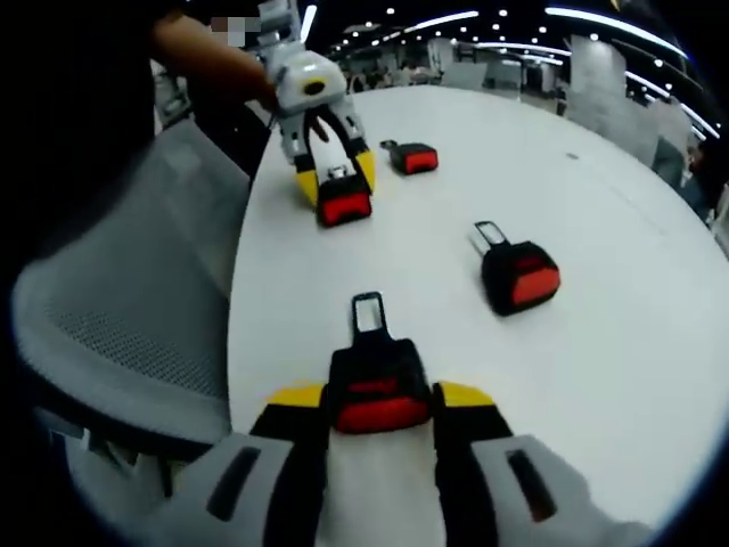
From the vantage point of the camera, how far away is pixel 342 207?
0.217 m

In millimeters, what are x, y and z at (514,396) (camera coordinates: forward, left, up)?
(107, -79, -65)

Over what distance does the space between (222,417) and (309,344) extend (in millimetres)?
90

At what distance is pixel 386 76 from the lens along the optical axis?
11.543ft

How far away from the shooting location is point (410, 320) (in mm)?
151

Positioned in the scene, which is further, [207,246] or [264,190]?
[264,190]

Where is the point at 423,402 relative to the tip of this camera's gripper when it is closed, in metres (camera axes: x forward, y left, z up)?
(-0.026, -0.019, 0.005)

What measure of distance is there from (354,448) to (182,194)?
31.6cm

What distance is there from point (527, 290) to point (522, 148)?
0.366m

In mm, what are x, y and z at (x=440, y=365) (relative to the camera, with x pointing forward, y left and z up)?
(128, -39, -49)

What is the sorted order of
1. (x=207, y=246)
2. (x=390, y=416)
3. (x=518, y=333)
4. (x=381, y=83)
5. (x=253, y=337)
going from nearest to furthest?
(x=390, y=416), (x=518, y=333), (x=253, y=337), (x=207, y=246), (x=381, y=83)

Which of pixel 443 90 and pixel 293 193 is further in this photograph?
pixel 443 90

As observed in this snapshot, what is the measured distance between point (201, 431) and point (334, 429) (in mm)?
93

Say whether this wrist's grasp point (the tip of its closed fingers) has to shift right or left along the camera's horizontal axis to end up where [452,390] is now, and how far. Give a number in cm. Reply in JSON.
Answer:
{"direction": "right", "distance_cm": 3.2}

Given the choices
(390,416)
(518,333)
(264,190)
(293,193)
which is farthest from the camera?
(264,190)

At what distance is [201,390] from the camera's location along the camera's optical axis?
0.435ft

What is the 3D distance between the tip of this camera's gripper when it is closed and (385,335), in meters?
0.032

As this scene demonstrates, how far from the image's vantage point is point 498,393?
11.0cm

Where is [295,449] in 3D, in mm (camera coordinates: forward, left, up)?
(55, 23, -50)

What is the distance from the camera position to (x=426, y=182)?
26.4 cm

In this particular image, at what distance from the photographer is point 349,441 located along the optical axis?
107mm

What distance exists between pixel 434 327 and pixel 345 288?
7.0 cm

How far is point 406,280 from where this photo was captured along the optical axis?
0.568ft

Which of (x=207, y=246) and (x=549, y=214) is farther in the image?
(x=207, y=246)

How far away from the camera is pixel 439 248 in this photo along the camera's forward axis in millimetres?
189

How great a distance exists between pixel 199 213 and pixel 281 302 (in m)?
0.186

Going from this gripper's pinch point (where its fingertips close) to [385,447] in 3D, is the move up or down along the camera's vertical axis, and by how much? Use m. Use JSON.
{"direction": "down", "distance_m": 0.025}
